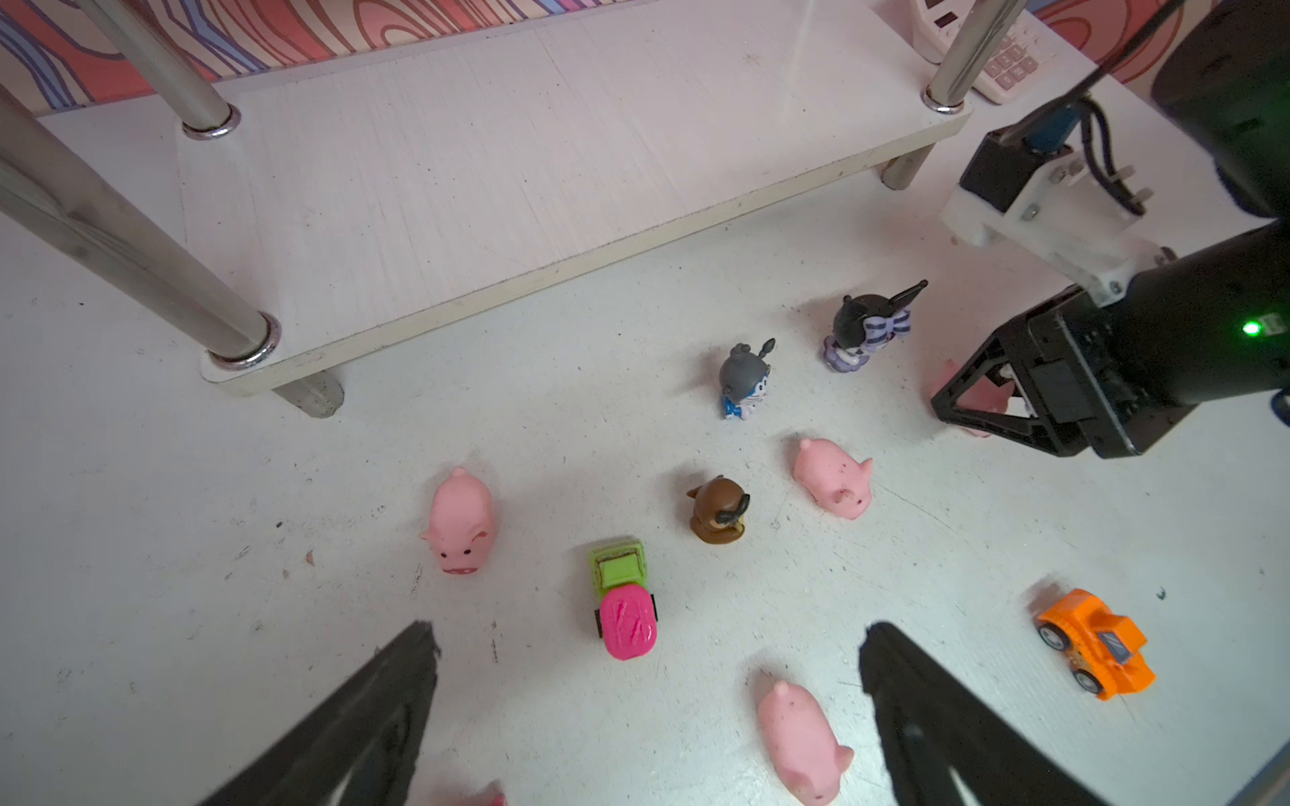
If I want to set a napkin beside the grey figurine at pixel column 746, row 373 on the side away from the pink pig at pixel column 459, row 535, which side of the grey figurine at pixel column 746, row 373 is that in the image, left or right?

Right.

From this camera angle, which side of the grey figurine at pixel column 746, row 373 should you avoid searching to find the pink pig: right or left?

Right.

